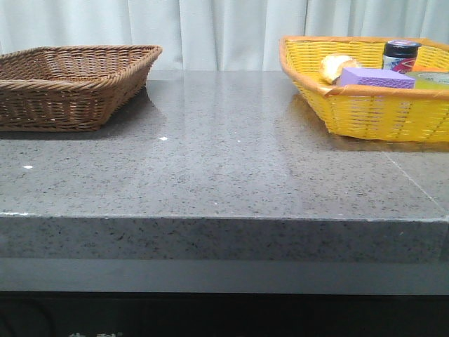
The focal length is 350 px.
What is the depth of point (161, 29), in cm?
80.0
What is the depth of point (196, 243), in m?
0.259
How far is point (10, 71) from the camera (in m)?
0.554
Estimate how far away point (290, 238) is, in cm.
25.5
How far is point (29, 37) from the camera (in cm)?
81.8
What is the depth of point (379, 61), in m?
0.672
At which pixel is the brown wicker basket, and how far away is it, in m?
(122, 71), 0.669 m
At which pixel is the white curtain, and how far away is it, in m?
(191, 35), 0.798 m
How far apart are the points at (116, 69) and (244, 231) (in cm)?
52.7
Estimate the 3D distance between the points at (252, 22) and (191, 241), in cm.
68.2
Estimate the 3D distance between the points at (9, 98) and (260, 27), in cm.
60.8
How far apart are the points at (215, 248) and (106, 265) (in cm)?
10.1
